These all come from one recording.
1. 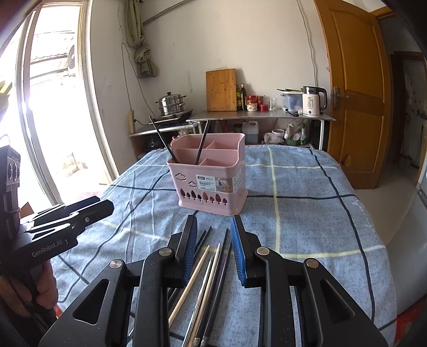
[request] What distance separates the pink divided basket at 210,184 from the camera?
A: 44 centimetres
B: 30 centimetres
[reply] B: 30 centimetres
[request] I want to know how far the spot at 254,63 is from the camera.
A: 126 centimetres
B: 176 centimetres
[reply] A: 126 centimetres
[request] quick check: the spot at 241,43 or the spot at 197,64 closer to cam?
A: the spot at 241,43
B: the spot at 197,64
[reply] A: the spot at 241,43
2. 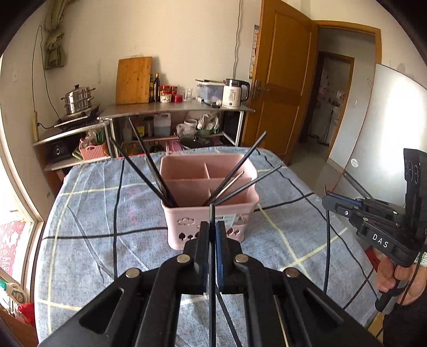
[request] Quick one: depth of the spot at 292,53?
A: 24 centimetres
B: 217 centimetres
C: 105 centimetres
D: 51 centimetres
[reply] C: 105 centimetres
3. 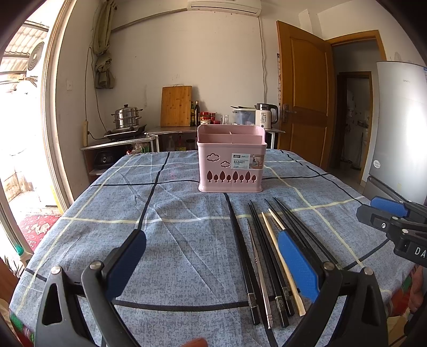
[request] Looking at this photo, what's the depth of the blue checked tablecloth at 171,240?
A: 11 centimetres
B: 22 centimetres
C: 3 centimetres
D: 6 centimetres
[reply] B: 22 centimetres
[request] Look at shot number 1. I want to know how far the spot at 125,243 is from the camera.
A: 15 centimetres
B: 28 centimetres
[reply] B: 28 centimetres
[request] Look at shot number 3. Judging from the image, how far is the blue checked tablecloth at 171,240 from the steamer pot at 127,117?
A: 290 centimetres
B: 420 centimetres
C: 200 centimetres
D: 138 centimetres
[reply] D: 138 centimetres
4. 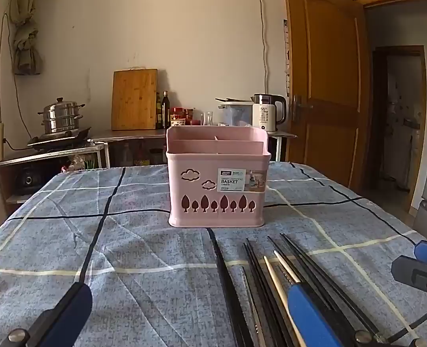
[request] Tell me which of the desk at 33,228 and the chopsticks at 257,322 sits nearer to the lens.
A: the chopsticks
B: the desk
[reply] A: the chopsticks
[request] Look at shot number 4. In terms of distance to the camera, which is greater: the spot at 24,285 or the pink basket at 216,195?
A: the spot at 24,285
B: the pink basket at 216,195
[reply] B: the pink basket at 216,195
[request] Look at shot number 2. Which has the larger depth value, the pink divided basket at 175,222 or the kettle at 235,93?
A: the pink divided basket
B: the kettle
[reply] B: the kettle
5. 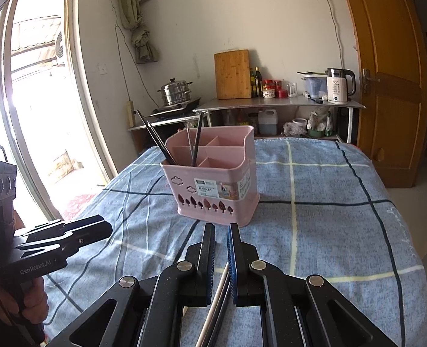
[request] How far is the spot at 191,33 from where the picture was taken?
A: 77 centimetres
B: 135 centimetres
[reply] B: 135 centimetres
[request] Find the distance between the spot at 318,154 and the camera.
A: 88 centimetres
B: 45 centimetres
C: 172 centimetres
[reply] B: 45 centimetres
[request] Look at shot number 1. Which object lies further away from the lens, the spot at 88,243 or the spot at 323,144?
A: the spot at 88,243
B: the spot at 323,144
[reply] B: the spot at 323,144
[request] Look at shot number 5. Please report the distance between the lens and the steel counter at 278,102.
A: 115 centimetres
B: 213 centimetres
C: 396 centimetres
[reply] A: 115 centimetres
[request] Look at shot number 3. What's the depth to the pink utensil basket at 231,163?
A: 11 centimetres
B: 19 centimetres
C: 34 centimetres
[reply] C: 34 centimetres
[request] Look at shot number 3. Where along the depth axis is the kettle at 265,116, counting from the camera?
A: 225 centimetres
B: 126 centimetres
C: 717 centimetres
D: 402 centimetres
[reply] B: 126 centimetres
